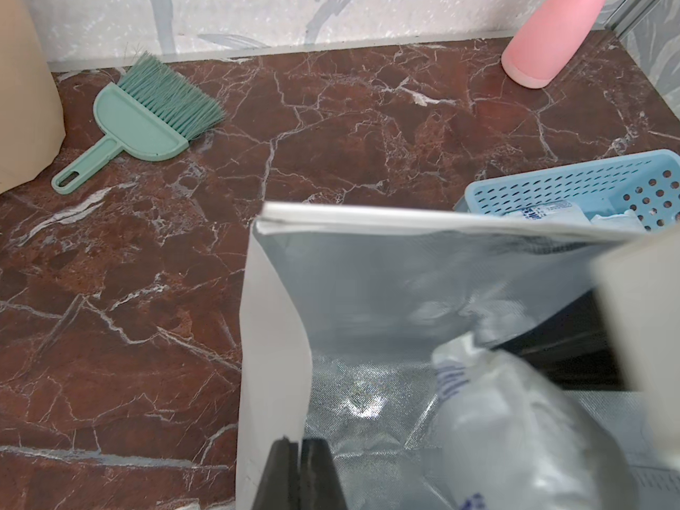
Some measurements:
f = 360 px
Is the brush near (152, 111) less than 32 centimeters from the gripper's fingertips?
No

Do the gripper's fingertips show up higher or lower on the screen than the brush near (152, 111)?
Lower

